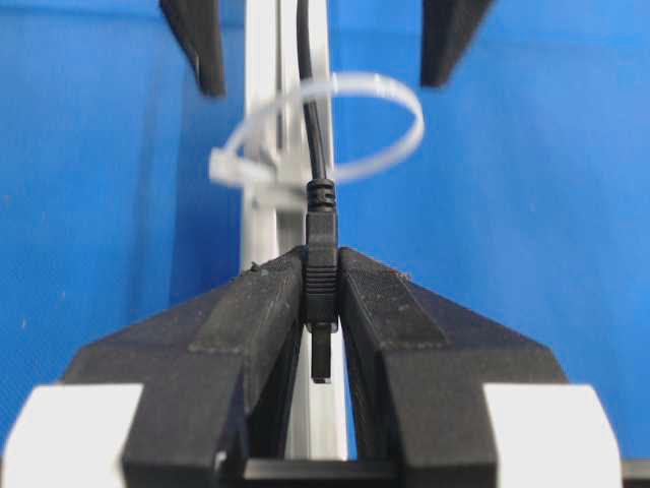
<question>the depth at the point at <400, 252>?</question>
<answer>231 mm</answer>
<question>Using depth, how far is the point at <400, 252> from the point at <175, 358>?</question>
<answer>165 mm</answer>
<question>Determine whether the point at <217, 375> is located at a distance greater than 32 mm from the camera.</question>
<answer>yes</answer>
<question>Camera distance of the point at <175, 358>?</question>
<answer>73 mm</answer>
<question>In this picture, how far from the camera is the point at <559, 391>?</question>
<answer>67 mm</answer>
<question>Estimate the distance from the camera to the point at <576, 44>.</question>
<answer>287 mm</answer>
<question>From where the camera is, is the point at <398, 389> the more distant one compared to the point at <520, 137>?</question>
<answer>no</answer>
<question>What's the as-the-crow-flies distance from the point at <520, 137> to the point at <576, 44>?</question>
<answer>63 mm</answer>
